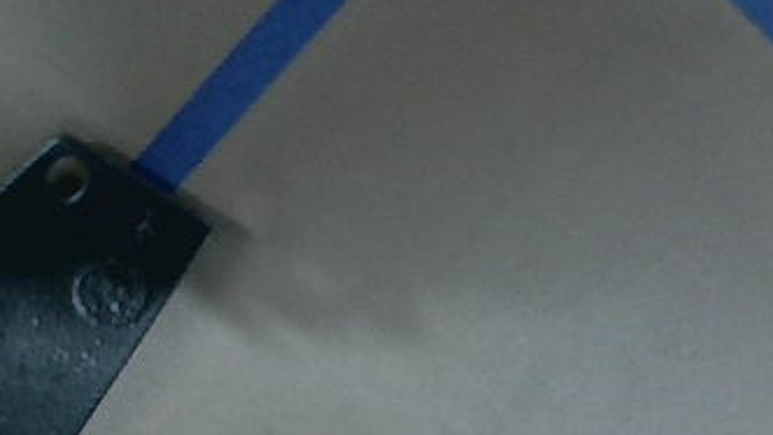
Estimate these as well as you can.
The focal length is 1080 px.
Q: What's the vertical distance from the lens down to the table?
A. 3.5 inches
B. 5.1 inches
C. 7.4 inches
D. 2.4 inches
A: C.
